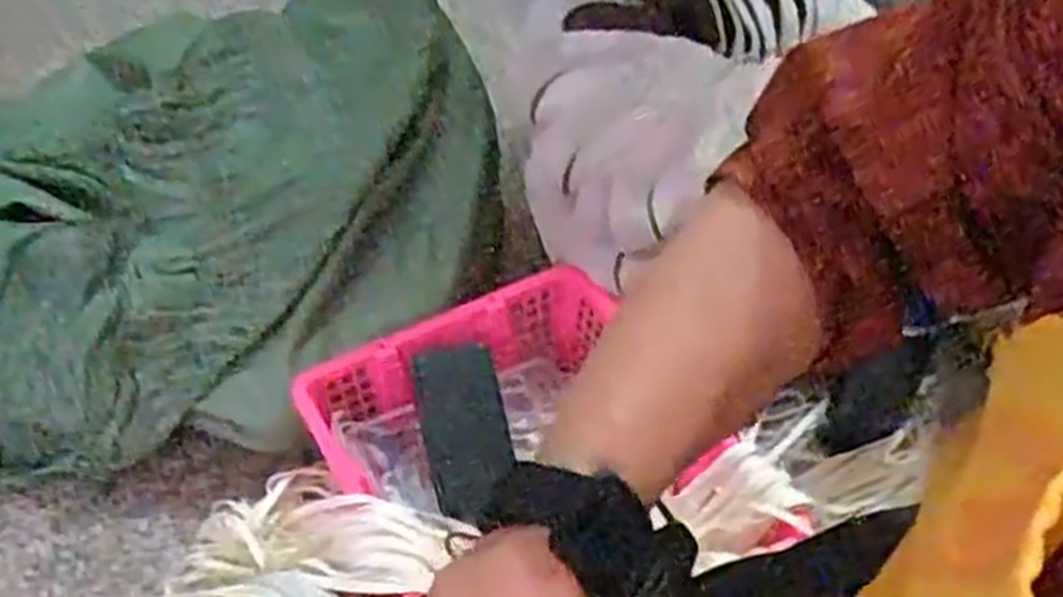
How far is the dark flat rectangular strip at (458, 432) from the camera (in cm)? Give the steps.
Opposite edges: (436, 347), (475, 524)
True size ≈ 17.0 cm
Size in pixels = √((475 - 436)² + (524 - 347)²) = 181 px
Focal length ≈ 1030 px
Depth = focal length · true size / size in pixels = 1030 · 17.0 / 181 = 96.7 cm
